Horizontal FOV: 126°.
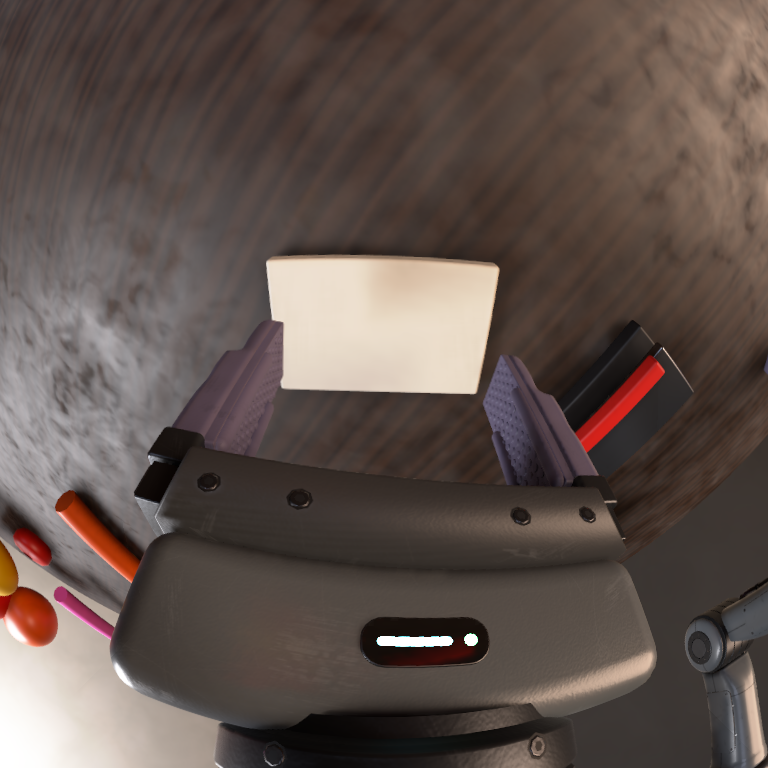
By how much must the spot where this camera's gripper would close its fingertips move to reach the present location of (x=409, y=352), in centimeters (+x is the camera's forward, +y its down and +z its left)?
(4.0, -0.9, -1.1)

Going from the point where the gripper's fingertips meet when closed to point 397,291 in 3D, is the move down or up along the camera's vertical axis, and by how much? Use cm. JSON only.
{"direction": "up", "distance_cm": 3.8}

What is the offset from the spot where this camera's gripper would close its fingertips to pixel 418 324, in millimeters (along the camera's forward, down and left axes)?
(30, -23, -16)

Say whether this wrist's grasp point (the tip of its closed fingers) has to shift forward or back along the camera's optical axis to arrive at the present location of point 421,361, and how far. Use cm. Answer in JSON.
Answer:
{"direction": "forward", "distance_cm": 4.3}

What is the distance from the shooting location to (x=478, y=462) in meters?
0.26

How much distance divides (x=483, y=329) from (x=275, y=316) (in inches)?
4.47

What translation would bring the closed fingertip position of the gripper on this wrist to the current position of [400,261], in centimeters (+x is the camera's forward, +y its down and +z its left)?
(1.1, -5.2, -0.5)

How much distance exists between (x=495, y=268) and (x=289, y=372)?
12.9cm

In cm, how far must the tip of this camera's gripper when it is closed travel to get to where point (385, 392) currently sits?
6.8

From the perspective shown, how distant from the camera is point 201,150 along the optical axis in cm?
13.6

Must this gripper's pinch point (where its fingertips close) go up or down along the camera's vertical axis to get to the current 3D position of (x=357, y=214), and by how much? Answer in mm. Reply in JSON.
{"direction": "up", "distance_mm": 76}

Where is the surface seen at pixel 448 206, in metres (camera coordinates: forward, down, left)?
(0.157, -0.089, -0.032)

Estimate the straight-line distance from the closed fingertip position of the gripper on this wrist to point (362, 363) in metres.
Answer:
0.05

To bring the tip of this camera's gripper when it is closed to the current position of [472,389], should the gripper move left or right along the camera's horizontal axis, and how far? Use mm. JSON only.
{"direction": "right", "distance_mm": 51}

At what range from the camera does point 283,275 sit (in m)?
0.17

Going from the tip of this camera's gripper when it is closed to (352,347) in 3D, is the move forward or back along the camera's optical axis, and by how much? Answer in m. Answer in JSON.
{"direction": "forward", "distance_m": 0.038}

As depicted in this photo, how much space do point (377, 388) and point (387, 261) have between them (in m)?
0.08

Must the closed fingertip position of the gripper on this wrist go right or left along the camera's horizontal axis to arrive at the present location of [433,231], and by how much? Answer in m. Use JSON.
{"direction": "right", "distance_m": 0.022}

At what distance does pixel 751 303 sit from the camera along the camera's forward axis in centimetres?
17.0

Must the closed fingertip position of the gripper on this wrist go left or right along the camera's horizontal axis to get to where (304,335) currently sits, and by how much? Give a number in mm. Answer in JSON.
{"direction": "left", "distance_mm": 46}
